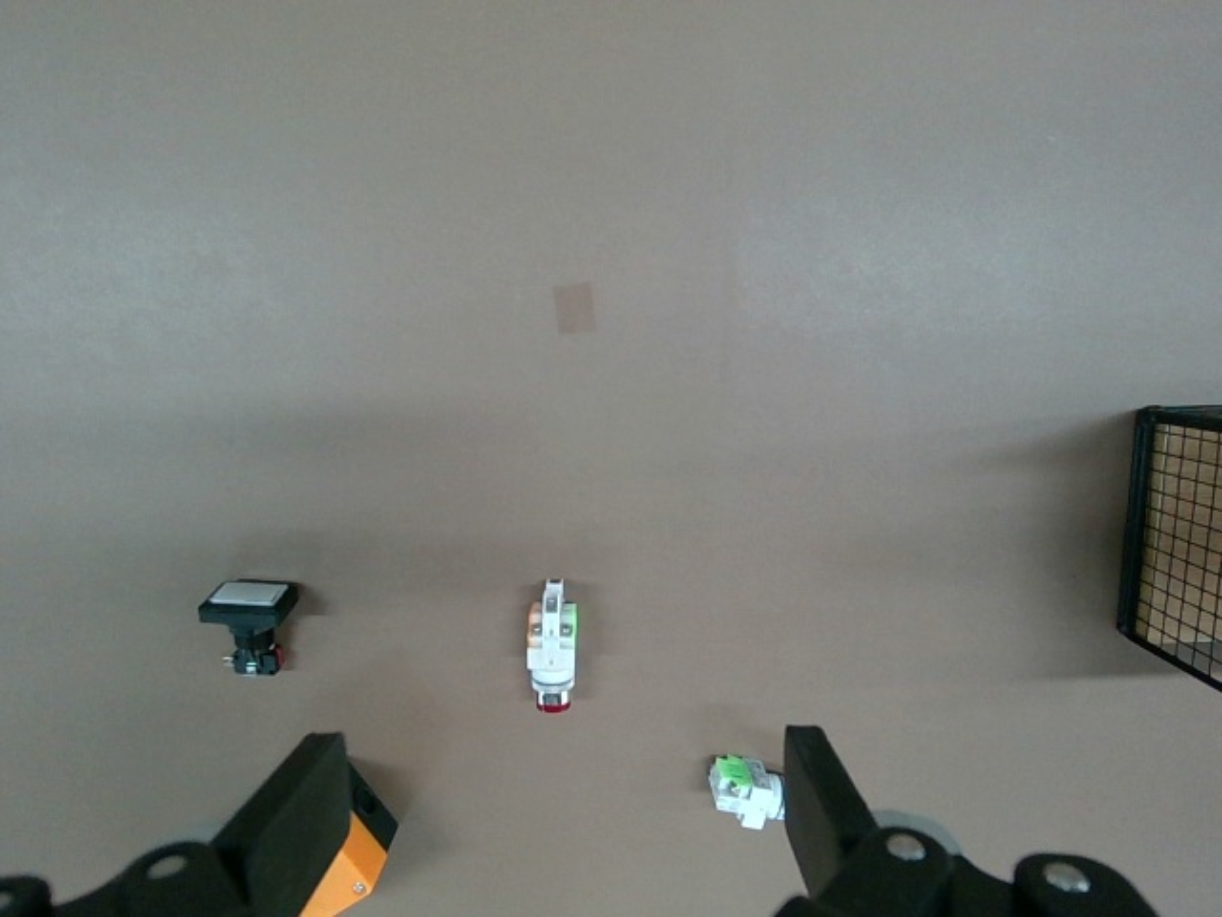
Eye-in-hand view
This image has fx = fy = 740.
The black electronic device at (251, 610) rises 1.3 inches from the tabletop.
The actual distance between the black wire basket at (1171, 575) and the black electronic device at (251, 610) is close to 23.0 inches.
